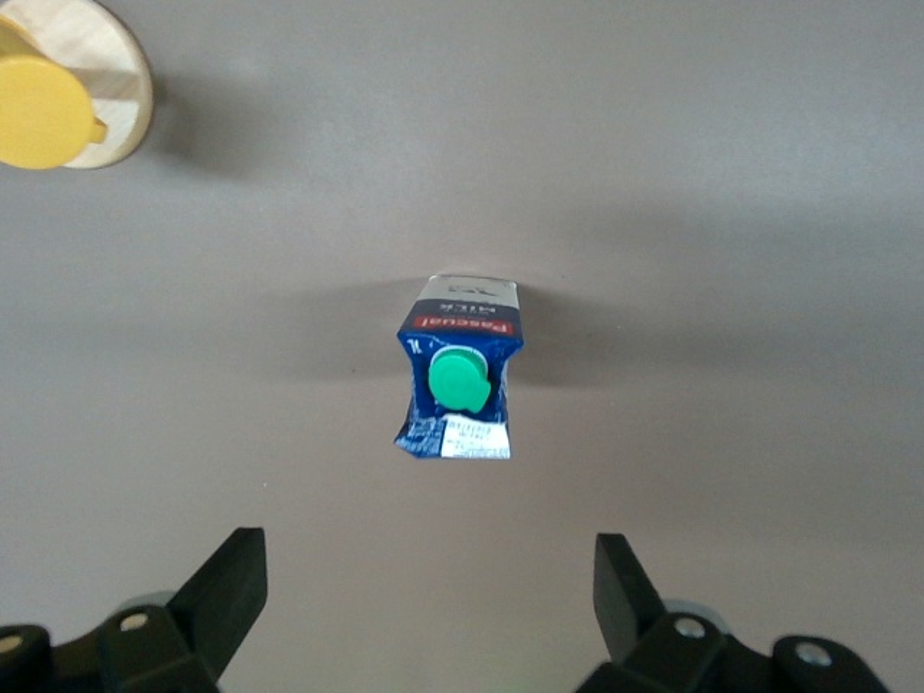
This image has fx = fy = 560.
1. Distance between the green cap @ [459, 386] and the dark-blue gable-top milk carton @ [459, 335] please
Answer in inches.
1 inch
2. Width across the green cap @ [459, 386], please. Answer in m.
0.03 meters
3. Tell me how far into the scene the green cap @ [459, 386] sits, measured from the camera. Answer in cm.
30 centimeters
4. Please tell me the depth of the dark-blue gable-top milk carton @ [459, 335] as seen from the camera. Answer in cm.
31 centimeters
